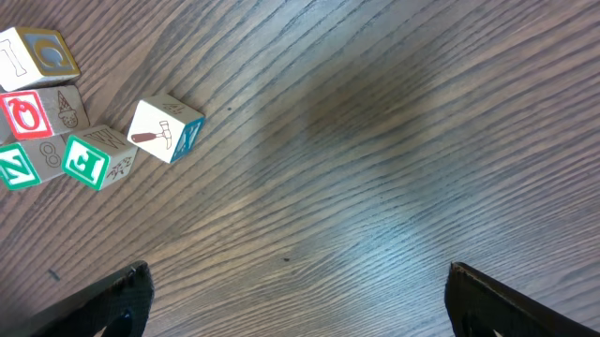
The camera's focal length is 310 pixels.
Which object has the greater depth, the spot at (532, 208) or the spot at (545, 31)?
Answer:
the spot at (532, 208)
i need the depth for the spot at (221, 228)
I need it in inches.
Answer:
9.3 inches
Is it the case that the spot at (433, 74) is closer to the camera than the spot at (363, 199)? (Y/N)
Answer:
Y
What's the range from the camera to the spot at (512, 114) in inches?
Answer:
7.0 inches
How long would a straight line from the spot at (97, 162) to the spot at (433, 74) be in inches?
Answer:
8.5 inches
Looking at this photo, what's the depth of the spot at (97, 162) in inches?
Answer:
7.7 inches
